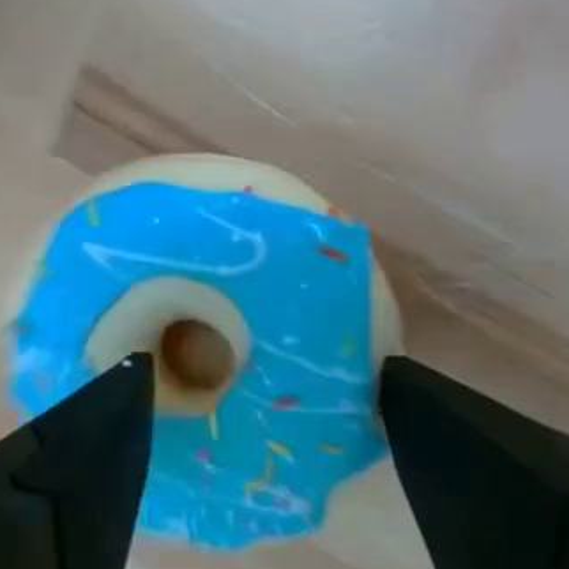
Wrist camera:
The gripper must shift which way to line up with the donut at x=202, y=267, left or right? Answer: Left
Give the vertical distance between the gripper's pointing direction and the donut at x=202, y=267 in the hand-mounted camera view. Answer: 2.1 centimeters up
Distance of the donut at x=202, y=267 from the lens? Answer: 10.4 centimeters
